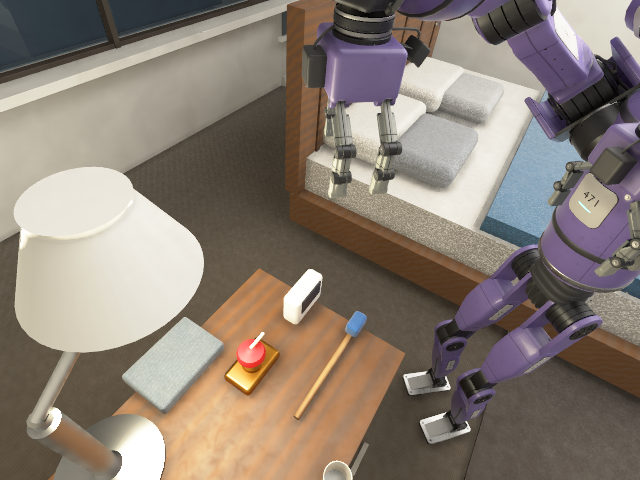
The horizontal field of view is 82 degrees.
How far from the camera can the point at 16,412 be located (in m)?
1.520

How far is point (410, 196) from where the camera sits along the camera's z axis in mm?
1860

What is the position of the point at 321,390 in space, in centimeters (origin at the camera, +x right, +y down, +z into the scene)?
(0.4, 36.9, 90.2)

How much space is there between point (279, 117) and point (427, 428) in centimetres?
271.6

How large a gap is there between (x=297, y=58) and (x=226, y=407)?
4.573ft

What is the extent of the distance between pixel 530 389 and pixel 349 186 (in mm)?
1321

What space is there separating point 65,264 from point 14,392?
1.685 meters

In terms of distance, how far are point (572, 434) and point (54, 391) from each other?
6.402ft

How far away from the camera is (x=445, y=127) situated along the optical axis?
2.106 m

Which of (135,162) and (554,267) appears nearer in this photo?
(554,267)

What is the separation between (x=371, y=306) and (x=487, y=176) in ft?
3.157

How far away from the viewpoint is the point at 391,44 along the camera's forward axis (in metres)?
0.381

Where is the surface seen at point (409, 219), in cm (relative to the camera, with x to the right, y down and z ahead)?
(46.0, -10.5, 188.8)

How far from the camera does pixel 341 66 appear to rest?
370mm

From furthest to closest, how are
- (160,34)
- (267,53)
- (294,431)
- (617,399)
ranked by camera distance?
1. (267,53)
2. (160,34)
3. (617,399)
4. (294,431)

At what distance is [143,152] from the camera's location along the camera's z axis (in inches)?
105.62

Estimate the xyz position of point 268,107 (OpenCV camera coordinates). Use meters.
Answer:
(-0.480, -1.235, 3.427)

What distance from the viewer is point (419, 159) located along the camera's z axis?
1879mm

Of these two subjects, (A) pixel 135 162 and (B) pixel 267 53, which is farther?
(B) pixel 267 53

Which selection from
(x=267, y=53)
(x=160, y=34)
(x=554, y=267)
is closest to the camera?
(x=554, y=267)

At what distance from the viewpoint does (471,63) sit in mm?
3626

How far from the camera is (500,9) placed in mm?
531
